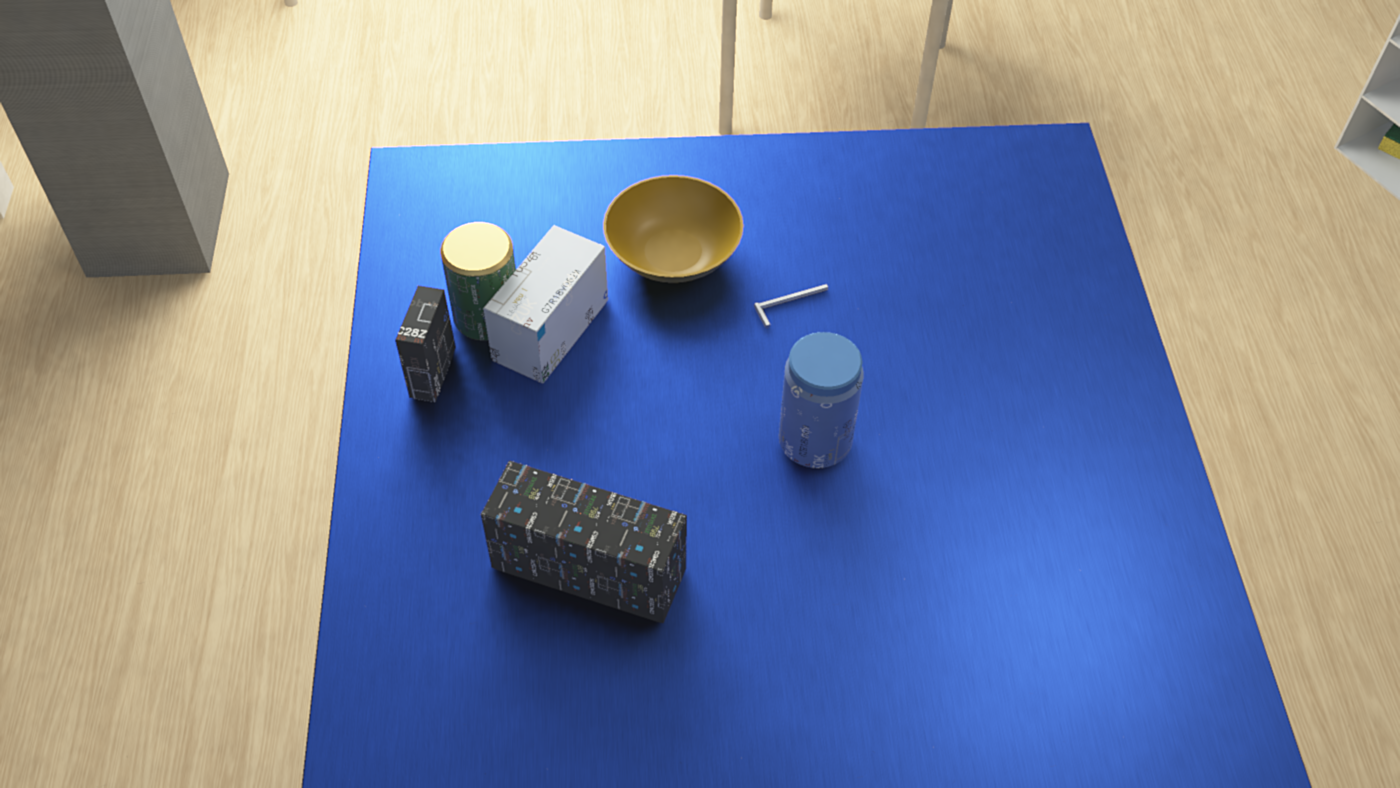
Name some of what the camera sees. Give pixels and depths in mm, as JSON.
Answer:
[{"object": "box", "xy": [547, 303], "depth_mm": 1442}]

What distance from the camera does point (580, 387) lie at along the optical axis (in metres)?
1.49

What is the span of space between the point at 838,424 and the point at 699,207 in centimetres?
37.0

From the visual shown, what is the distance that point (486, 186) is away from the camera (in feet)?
5.45

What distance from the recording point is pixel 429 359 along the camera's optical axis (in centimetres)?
142.7

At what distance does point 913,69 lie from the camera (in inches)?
119.01

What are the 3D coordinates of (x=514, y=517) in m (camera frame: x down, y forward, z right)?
(0.110, 1.275, -0.165)

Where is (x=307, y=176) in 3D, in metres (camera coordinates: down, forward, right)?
(-0.426, 2.808, -0.769)

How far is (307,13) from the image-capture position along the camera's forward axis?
3.11 meters

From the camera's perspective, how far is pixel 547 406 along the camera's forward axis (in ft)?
4.82

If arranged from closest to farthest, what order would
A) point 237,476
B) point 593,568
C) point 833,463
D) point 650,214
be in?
point 593,568, point 833,463, point 650,214, point 237,476

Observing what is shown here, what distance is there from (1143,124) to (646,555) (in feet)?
6.71

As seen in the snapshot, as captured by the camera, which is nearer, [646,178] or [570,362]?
[570,362]

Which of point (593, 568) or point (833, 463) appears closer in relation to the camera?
point (593, 568)

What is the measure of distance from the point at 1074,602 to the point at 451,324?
67.9 centimetres

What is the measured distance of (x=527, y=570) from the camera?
133.1 cm

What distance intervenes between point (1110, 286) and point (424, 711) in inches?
33.87

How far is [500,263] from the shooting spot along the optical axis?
56.77 inches
